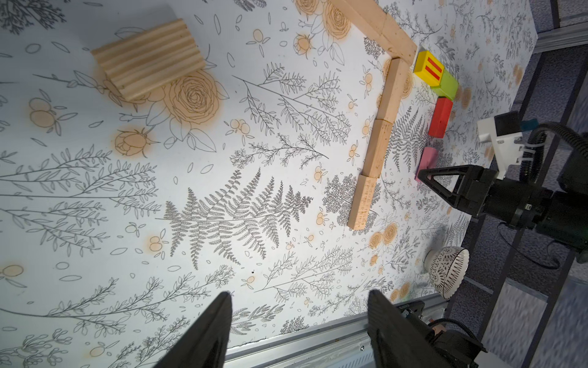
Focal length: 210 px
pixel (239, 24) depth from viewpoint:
17.5 cm
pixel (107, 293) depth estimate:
16.9 cm
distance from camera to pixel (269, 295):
26.1 cm
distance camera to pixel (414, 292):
50.2 cm
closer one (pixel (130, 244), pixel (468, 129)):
pixel (130, 244)
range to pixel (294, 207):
25.0 cm
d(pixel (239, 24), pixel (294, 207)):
17.7 cm
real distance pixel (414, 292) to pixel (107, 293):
57.7 cm
